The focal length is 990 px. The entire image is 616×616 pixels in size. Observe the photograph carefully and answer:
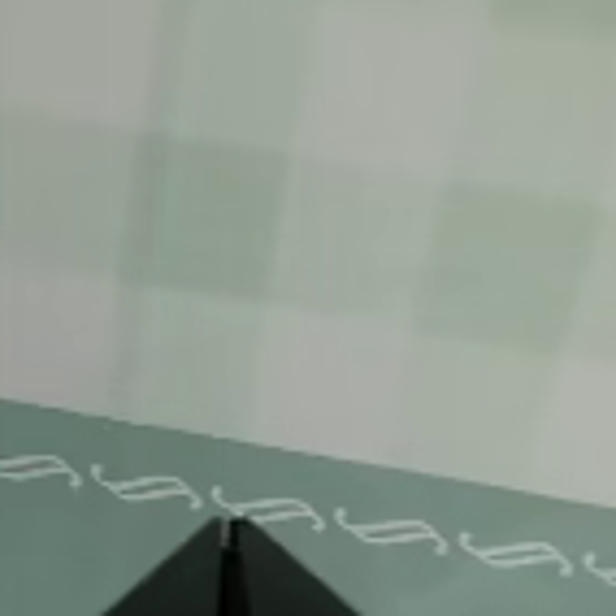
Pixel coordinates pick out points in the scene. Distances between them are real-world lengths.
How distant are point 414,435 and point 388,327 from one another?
0.110ft

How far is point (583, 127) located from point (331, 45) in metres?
0.07

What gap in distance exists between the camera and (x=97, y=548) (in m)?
0.30

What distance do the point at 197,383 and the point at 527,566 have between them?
0.370 feet

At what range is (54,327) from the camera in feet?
0.93

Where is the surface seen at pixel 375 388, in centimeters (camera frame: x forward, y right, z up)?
(28.7, 1.9, -2.3)

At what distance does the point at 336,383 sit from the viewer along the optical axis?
287 mm

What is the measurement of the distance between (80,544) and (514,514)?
131mm

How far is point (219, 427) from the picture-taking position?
11.38 inches

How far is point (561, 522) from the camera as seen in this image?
0.977 feet

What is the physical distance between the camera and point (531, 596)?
0.30 m

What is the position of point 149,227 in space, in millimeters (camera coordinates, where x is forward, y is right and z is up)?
(277, -44, 23)

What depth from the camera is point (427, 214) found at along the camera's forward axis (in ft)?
0.91

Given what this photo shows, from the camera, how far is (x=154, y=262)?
0.917 feet

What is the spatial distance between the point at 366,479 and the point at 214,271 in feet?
0.25

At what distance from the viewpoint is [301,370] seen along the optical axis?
0.939 feet

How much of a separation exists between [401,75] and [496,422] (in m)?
0.10

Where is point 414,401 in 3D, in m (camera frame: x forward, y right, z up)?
(0.289, 0.030, -0.027)
